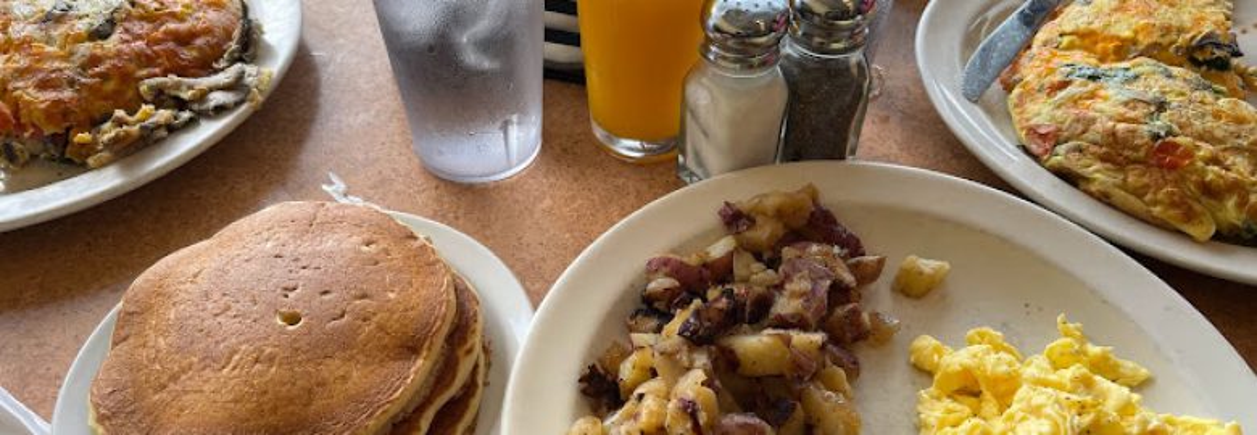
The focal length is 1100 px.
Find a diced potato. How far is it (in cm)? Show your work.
Location: (772, 350)
Opposite edges: (717, 343), (824, 343)
Span in pixels = 824 − 717 = 107 px
Real span ≈ 3.7 cm
Distance = focal length × real span ÷ span in pixels = 1100 × 3.7 ÷ 107 = 38.0 cm
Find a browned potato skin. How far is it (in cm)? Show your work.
Location: (775, 216)
Opposite edges: (738, 242), (814, 189)
Span in pixels = √((814 − 738)² + (242 − 189)²) = 93 px
Real span ≈ 3.7 cm
Distance = focal length × real span ÷ span in pixels = 1100 × 3.7 ÷ 93 = 43.8 cm
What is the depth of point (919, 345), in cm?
41.7
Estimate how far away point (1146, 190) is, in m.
0.46
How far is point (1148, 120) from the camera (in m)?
0.49
